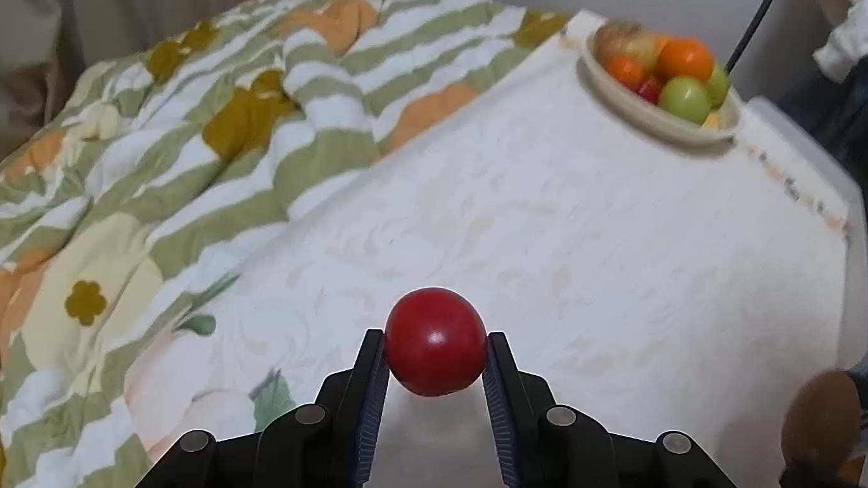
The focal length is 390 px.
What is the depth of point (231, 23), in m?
0.780
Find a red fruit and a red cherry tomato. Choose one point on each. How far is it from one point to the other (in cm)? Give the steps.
Red fruit: pixel (648, 90), depth: about 31.6 cm
Red cherry tomato: pixel (433, 345), depth: about 10.5 cm
Difference in the image plane: about 26.9 cm
Depth difference = 31.6 - 10.5 = 21.1 cm
Straight-line distance = sqrt(difference in the image plane^2 + depth difference^2) = sqrt(26.9^2 + 21.1^2) = 34.2 cm
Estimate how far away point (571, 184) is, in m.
0.280
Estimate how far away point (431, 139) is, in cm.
31.1
